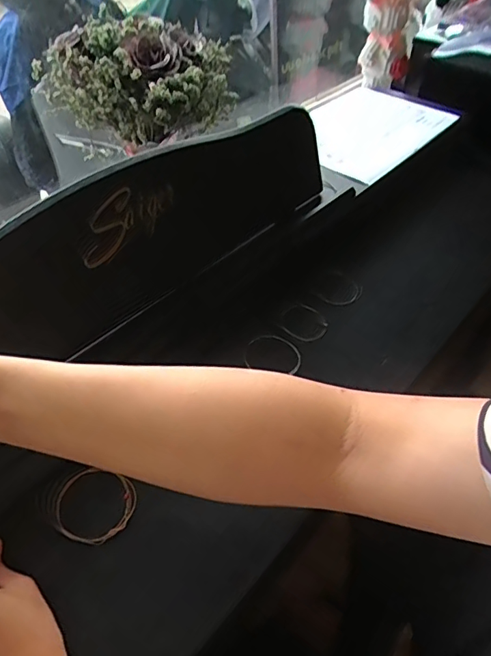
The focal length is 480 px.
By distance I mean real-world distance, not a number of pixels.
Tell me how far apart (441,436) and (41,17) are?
1365 millimetres

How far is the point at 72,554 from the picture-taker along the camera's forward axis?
0.422m

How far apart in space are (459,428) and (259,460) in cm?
11.7

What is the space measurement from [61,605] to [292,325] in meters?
0.373

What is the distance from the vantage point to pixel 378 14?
0.992m

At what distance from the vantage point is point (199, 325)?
26.97 inches

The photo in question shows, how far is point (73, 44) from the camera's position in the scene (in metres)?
0.596

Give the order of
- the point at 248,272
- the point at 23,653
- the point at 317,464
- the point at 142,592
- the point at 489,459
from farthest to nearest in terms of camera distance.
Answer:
the point at 248,272
the point at 142,592
the point at 23,653
the point at 317,464
the point at 489,459

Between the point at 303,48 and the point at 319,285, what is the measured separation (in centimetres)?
83.8

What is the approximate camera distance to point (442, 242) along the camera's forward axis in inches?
45.26

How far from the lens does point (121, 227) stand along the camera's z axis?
469 millimetres

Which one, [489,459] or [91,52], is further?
[91,52]

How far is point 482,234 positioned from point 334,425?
0.962 m

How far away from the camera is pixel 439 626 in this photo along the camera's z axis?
64.1 centimetres

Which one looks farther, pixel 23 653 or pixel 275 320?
pixel 275 320

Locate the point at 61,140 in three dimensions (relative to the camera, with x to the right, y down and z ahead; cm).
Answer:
(-49.2, -50.0, 127.8)

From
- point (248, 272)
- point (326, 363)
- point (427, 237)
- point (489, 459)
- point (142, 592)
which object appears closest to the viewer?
point (489, 459)

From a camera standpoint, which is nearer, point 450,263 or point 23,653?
point 23,653

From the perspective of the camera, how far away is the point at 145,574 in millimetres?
427

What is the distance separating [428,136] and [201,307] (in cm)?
52.4

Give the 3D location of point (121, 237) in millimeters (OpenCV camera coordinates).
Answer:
(-121, -89, 471)

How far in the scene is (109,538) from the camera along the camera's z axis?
0.426 m

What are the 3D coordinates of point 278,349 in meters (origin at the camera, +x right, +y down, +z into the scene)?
(0.039, 0.026, 0.570)
